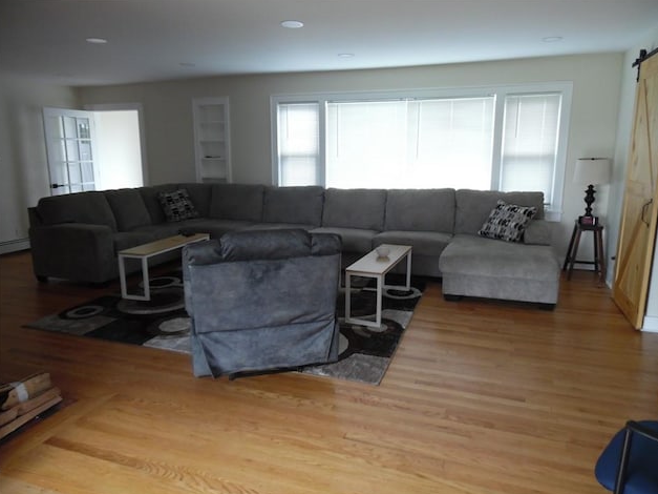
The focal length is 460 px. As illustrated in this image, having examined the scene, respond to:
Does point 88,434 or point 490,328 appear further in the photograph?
point 490,328

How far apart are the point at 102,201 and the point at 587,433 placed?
504 cm

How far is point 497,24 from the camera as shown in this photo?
3.62 meters

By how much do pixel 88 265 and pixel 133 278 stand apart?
55 cm

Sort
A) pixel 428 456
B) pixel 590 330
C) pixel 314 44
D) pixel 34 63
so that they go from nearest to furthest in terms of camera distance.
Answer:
pixel 428 456 < pixel 590 330 < pixel 314 44 < pixel 34 63

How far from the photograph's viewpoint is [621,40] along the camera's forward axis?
4.19 metres

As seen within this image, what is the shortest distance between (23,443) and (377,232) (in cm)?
384

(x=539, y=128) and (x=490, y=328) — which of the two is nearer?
(x=490, y=328)

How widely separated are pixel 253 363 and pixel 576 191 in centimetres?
425

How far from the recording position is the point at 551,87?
505cm

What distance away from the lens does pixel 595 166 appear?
15.0 feet

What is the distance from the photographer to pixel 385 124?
18.9 ft

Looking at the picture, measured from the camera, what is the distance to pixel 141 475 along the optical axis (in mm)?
1968

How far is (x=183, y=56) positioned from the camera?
4783 mm

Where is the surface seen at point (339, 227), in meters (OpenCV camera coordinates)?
(0.13, -0.23, 5.54)

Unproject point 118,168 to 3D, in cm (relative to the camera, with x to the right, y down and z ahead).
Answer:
(-404, -150, 879)

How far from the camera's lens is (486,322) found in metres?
3.72

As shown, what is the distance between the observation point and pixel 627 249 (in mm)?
3898

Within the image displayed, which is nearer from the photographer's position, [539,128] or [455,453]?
[455,453]

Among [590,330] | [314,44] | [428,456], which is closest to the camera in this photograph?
[428,456]

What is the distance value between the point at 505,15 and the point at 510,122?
212cm

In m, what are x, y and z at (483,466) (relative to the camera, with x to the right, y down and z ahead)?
(0.68, 0.96, 2.01)

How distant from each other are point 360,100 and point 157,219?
9.76 ft
